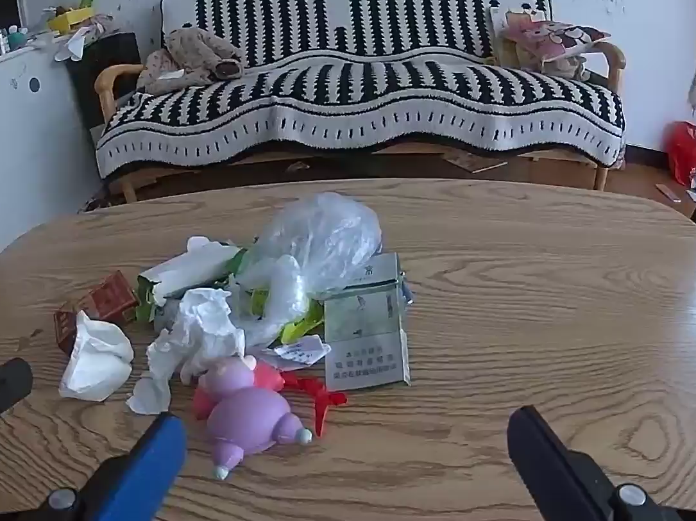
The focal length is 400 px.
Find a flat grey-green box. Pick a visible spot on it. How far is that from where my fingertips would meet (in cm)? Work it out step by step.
Where the fingertips would meet: pixel (350, 414), depth ~ 12.9 cm
Flat grey-green box: pixel (365, 328), depth ~ 27.0 cm
Forward = object depth - fingertip depth = 27.0 - 12.9 = 14.1 cm
Right of the fingertips ~ 1.1 cm
Down from the fingertips ~ -2.1 cm
Total distance = sqrt(forward**2 + right**2 + down**2) = sqrt(14.1**2 + 1.1**2 + (-2.1)**2) = 14.3 cm
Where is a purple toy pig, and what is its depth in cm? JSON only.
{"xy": [249, 411], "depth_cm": 22.0}
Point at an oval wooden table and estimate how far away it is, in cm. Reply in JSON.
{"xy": [570, 334], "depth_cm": 29.1}
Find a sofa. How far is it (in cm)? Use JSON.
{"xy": [365, 72], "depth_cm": 98.7}
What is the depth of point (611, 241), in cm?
38.6
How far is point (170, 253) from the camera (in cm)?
42.0
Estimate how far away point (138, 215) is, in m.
0.507
